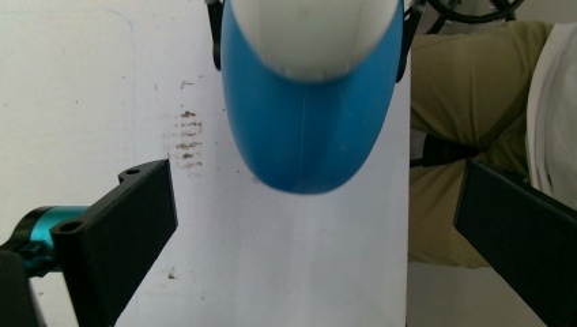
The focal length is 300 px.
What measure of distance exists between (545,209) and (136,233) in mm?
100

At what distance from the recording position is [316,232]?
0.320 m

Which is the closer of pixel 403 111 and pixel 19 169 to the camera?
pixel 403 111

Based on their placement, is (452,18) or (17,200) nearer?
(17,200)

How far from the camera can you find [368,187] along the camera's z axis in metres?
0.317

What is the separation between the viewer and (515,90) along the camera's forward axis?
0.413 m

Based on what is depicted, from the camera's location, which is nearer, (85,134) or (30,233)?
(30,233)

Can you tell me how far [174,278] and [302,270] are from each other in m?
0.143

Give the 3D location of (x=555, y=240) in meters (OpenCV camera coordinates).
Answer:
(0.060, 0.017, 0.066)

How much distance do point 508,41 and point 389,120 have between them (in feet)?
0.876

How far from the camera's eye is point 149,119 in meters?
0.327

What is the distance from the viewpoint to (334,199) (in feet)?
1.045

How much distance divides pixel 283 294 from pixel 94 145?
0.270m

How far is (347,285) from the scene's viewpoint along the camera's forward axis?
0.319 metres

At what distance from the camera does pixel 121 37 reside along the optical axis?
328mm

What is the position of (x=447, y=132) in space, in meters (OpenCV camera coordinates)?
(0.258, -0.050, 0.479)

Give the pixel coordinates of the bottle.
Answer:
(306, 128)

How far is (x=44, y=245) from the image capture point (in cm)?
7.0
